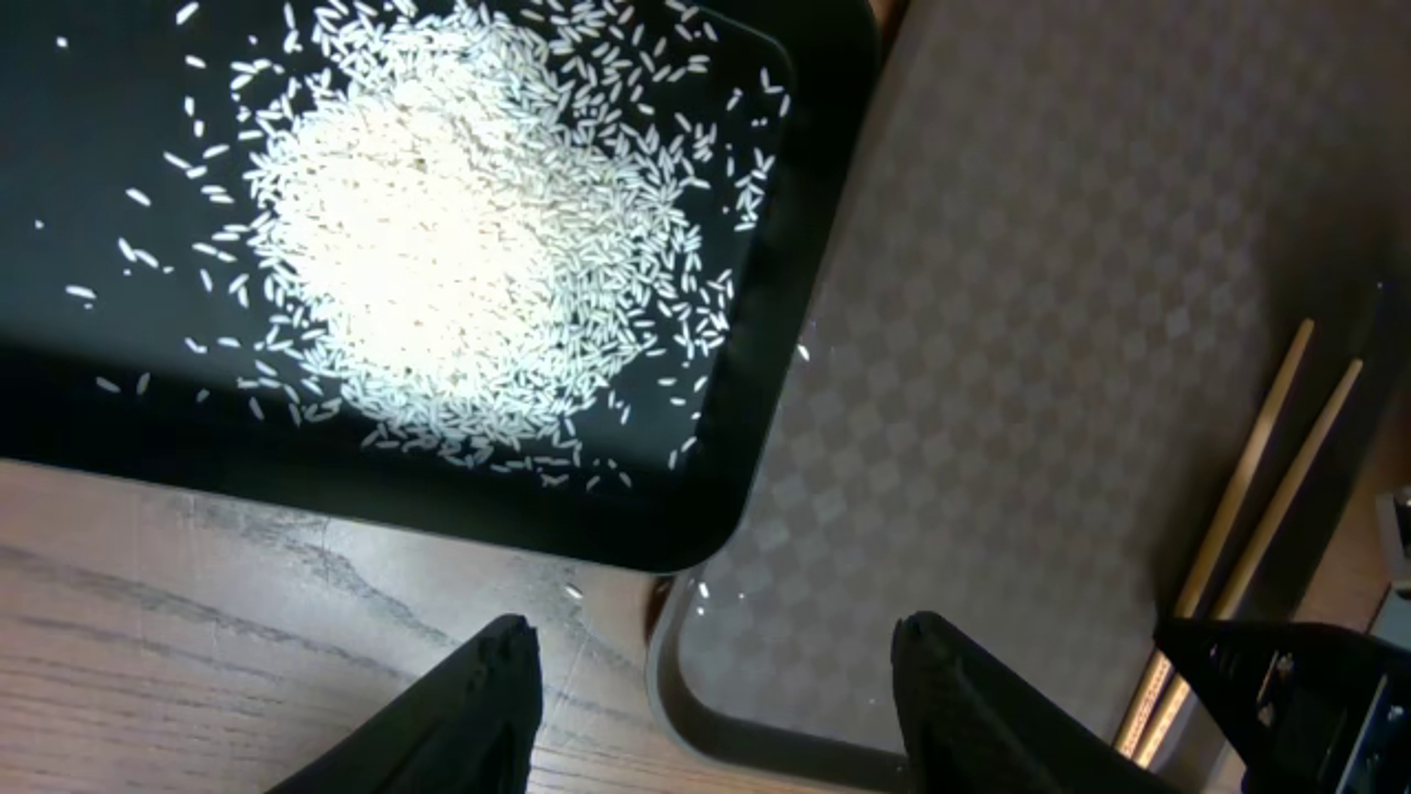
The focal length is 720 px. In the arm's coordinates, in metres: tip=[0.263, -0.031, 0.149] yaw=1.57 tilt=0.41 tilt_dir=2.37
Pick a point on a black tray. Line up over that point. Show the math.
Black tray: pixel (91, 95)
Spot straight below the gripper: (573, 425)
Error right in the picture ≈ -0.127 m
Error up in the picture ≈ 0.098 m
Picture right, in the arm's axes = (cos(yaw), sin(yaw)) = (cos(1.57), sin(1.57)) = (0.001, 1.000)
Picture up, in the arm's axes = (-sin(yaw), cos(yaw)) = (-1.000, 0.001)
Move = error right × picture right + error up × picture up = -0.127 × (0.001, 1.000) + 0.098 × (-1.000, 0.001) = (-0.098, -0.127) m
Goal = tip + move = (0.263, -0.031) + (-0.098, -0.127) = (0.165, -0.158) m
Distance to move = √((-0.098)² + (-0.127)²) = 0.160 m
Already lined up (within 0.02 m)? 0.160 ≥ 0.02, so no
